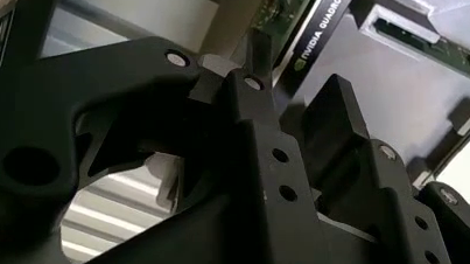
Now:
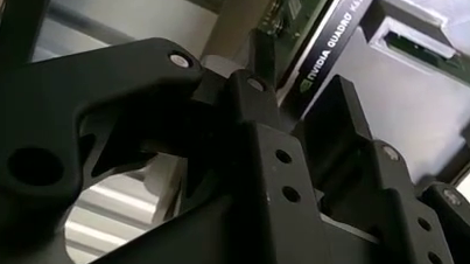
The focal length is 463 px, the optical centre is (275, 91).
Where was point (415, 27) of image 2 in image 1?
[403, 14]
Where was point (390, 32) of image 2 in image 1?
[379, 19]
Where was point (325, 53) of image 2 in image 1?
[318, 33]
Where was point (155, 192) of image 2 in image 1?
[158, 175]
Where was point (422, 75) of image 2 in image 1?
[411, 61]
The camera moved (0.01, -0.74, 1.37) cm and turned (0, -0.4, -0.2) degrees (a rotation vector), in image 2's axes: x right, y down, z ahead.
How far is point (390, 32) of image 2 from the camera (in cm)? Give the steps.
Match in image 1: (379, 19)
Lens distortion: small
Without the rotation = (379, 19) rotated by (0, 0.4, 0.2) degrees = (383, 19)
Disparity in y = 19 - 32 = -13 px
Pixels from centre = 19 - 91 = -72 px
Depth = (focal length * move down - pixels from centre * move ahead) / disparity = (463 * (-0.74) - (-72) * 1.37) / (-13) = (-342.62 - (-98.64)) / (-13) = -243.98 / (-13) = 18.8 cm
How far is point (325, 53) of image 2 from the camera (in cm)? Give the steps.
Match in image 1: (318, 33)
Lens distortion: small
Without the rotation = (318, 33) rotated by (0, 0.4, 0.2) degrees = (321, 33)
Disparity in y = 33 - 53 = -20 px
Pixels from centre = 33 - 91 = -58 px
Depth = (focal length * move down - pixels from centre * move ahead) / disparity = (463 * (-0.74) - (-58) * 1.37) / (-20) = (-342.62 - (-79.46)) / (-20) = -263.16 / (-20) = 13.2 cm
